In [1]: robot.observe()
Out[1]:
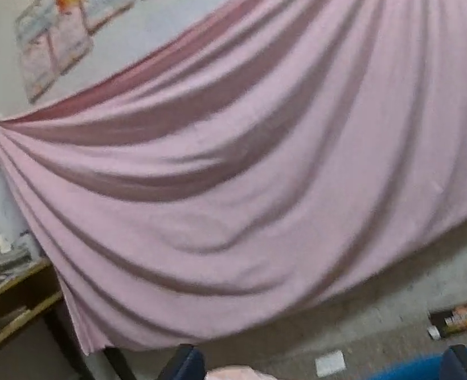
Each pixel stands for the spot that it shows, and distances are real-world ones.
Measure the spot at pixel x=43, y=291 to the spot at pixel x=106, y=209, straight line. Measured in 3D, the distance from the spot at pixel x=43, y=291 to the spot at pixel x=106, y=209 is 17.7 inches.
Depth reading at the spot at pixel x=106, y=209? Along the camera's viewing axis, the spot at pixel x=106, y=209 is 45.3 inches out.
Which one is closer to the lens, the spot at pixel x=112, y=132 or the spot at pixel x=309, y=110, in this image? In this photo, of the spot at pixel x=112, y=132 and the spot at pixel x=309, y=110, the one closer to the camera is the spot at pixel x=309, y=110.
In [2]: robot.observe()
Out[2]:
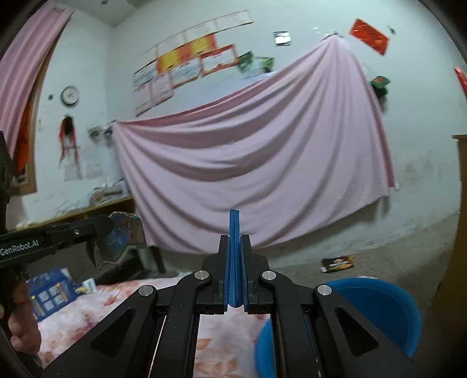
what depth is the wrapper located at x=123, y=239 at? The depth of the wrapper located at x=123, y=239 is 4.8 inches.
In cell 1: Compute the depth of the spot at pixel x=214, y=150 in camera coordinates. Along the camera's viewing axis, the spot at pixel x=214, y=150 is 40.3 inches out.
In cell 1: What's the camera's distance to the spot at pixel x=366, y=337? The spot at pixel x=366, y=337 appears at a camera distance of 40.4 inches.
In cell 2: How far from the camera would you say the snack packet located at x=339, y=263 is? The snack packet located at x=339, y=263 sits 36.0 inches from the camera.
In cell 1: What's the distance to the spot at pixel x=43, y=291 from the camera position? The spot at pixel x=43, y=291 appears at a camera distance of 47.3 inches.
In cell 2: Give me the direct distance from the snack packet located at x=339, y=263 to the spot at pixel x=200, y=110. Measured in 3D, the distance from the snack packet located at x=339, y=263 to the spot at pixel x=200, y=110 is 50.7 inches.
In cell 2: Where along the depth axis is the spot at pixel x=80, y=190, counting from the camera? Looking through the camera, the spot at pixel x=80, y=190 is about 40.1 inches away.
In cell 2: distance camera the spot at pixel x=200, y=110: Along the camera's viewing axis, the spot at pixel x=200, y=110 is 39.6 inches out.
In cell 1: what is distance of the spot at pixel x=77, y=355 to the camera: The distance between the camera and the spot at pixel x=77, y=355 comes out to 55.8 inches.
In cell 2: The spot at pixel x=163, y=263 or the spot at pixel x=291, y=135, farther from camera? As for the spot at pixel x=163, y=263 and the spot at pixel x=291, y=135, the farther away is the spot at pixel x=163, y=263.
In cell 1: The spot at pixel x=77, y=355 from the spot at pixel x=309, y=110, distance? A straight line from the spot at pixel x=77, y=355 to the spot at pixel x=309, y=110 would be 56.9 inches long.
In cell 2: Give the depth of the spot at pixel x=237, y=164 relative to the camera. The distance from the camera to the spot at pixel x=237, y=164 is 39.7 inches.
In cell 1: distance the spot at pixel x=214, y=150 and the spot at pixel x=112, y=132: The segment joining the spot at pixel x=214, y=150 and the spot at pixel x=112, y=132 has a length of 14.9 inches.
